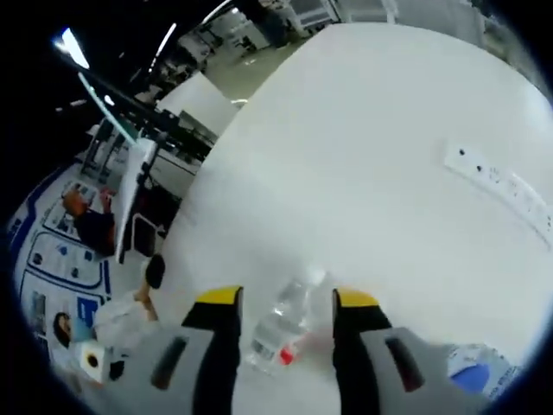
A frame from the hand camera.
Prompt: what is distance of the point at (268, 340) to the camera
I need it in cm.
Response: 14.4 cm.

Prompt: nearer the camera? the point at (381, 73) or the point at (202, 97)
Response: The point at (381, 73).

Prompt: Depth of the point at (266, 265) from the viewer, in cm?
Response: 23.6 cm.

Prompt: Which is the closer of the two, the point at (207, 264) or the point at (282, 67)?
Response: The point at (207, 264).

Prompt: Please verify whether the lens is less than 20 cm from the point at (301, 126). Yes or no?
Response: No.

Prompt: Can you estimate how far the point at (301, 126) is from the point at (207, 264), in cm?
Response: 29.1 cm.

